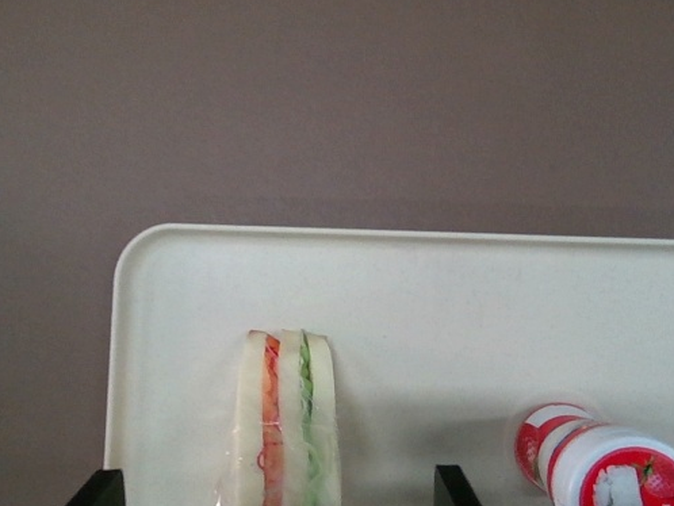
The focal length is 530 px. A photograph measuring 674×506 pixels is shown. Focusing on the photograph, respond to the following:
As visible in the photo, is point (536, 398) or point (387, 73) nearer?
point (536, 398)

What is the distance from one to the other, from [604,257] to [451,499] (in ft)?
0.71

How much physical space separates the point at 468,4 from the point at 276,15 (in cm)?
11.2

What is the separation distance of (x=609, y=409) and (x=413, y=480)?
11.5 centimetres

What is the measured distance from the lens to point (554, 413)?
0.892 ft

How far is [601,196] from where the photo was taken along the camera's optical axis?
11.91 inches

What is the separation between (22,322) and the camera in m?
0.30

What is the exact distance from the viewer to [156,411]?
295mm

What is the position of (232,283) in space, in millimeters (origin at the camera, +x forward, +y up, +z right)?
(301, -18, -61)

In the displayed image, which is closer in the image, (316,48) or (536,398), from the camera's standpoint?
(536,398)

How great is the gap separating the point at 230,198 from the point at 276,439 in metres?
0.14

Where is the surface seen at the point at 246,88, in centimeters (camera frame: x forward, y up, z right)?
(31.4, 9.7, -5.4)

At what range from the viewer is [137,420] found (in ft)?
0.96

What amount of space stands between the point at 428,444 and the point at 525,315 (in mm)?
90

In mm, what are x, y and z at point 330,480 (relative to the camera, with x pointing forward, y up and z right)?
(225, -101, -3)

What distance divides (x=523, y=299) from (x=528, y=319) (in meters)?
0.01

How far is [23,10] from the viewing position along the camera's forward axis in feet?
1.06

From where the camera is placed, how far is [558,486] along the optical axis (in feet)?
0.73

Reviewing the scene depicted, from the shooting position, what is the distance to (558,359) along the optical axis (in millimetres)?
292

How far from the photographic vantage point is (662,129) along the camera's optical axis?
305 millimetres
